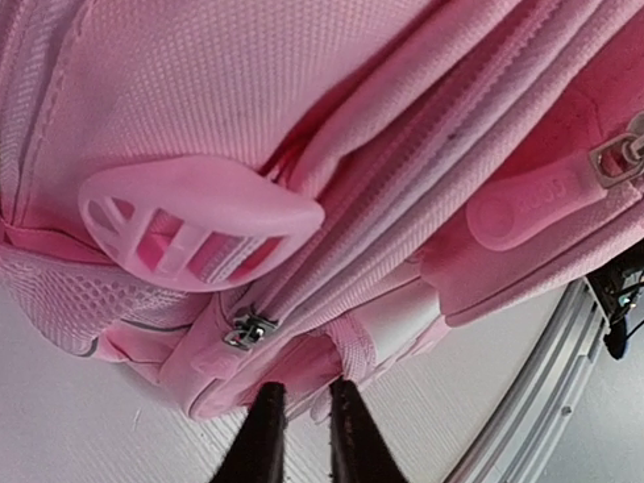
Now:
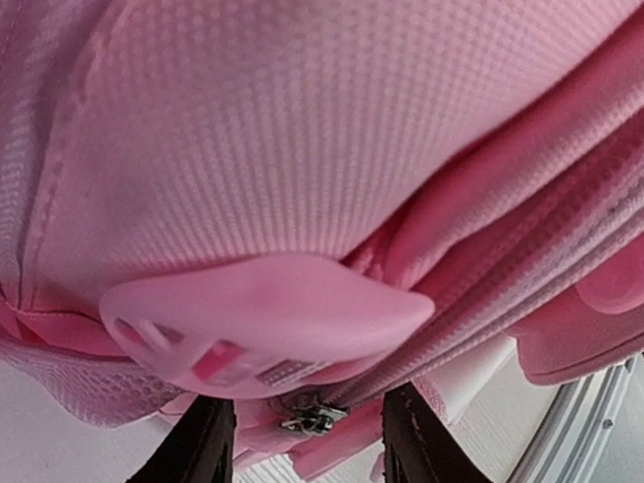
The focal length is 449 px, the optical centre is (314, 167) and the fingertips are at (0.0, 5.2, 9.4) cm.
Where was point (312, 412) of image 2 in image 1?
[248, 325]
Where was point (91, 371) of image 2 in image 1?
[65, 274]
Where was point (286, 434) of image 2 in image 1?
[229, 349]
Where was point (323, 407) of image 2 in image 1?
[256, 318]
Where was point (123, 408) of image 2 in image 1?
[86, 317]
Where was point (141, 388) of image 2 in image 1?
[106, 297]
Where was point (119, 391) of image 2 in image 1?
[87, 299]
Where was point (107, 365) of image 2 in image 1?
[79, 265]
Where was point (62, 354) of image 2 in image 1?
[43, 256]
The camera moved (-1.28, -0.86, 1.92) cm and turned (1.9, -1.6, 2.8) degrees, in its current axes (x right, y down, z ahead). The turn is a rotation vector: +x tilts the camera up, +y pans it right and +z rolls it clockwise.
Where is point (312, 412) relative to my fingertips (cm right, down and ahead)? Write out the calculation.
In image 1: (248, 325)
Lens distortion: too large to triangulate
Estimated depth ~ 8.5 cm
Right of the camera ~ 0.0 cm
Down from the camera ~ 5.2 cm
Offset = (right, down, depth) - fingertips = (0.0, 5.2, 8.5) - (0.0, 5.2, 9.4) = (0.0, 0.0, -0.9) cm
Between the fingers? yes
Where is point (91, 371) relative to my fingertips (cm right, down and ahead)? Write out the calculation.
In image 1: (65, 274)
Lens distortion: too large to triangulate
Estimated depth ~ 7.7 cm
Right of the camera ~ -4.5 cm
Down from the camera ~ 4.1 cm
Offset = (right, down, depth) - fingertips = (-4.5, 4.1, 7.7) - (0.0, 5.2, 9.4) = (-4.5, -1.1, -1.7) cm
Between the fingers? maybe
